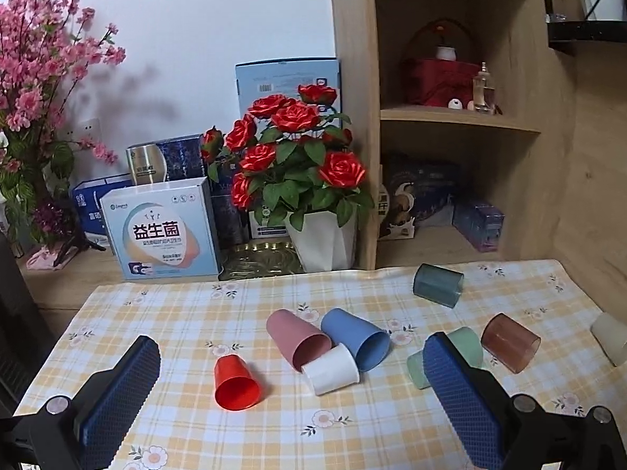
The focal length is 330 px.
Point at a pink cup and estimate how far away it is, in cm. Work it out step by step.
Pixel: (296, 336)
Edge pixels: (278, 348), (310, 324)
Size in the image = sqrt((310 - 278)**2 + (348 - 324)**2) = 40 px
Real size ~ 6.2 cm
Depth = focal length * real size / size in the image = 330 * 6.2 / 40 = 51.1 cm
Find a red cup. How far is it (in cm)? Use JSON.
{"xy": [237, 389], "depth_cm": 45.1}
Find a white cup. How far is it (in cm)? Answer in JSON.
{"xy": [334, 370], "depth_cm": 42.7}
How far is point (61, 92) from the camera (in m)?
0.83
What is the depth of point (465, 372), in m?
0.08
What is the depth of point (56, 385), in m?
0.44
